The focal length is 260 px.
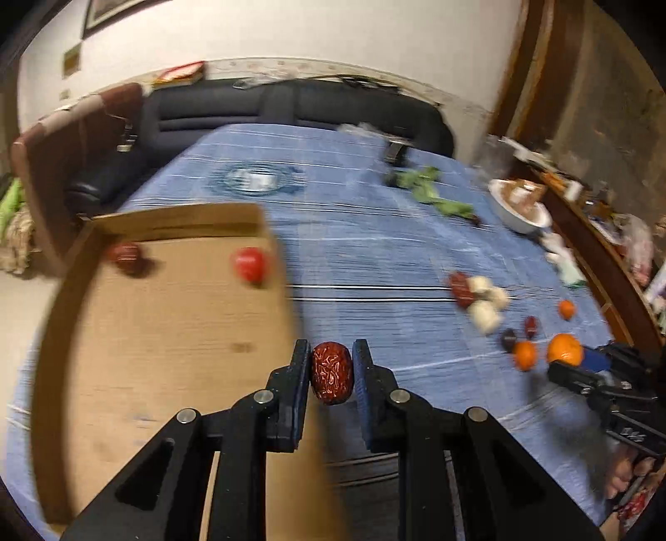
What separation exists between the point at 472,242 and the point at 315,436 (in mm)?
338

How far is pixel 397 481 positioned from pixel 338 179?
408 mm

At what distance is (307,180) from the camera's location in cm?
38.1

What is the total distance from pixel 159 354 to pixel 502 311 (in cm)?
35.2

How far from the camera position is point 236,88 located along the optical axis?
3.182 feet

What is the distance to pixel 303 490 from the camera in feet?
0.382

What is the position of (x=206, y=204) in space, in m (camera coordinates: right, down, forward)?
(-0.125, -0.075, 0.226)

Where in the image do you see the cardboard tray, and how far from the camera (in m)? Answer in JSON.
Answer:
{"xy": [167, 333], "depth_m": 0.166}

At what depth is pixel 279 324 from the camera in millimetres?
200

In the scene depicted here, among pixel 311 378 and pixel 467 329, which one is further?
pixel 467 329

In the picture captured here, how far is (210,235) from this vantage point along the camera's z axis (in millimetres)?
248

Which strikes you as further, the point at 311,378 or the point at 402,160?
the point at 402,160

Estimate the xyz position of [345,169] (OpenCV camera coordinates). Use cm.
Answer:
(2.4, -20.2, 43.6)

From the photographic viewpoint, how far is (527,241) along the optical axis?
0.392 metres

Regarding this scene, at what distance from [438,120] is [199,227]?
1.398m

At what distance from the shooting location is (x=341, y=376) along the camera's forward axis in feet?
0.343

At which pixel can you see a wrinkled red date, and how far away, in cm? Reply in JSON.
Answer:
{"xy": [332, 373], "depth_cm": 10.5}

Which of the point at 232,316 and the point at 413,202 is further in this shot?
the point at 413,202

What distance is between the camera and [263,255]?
0.214m
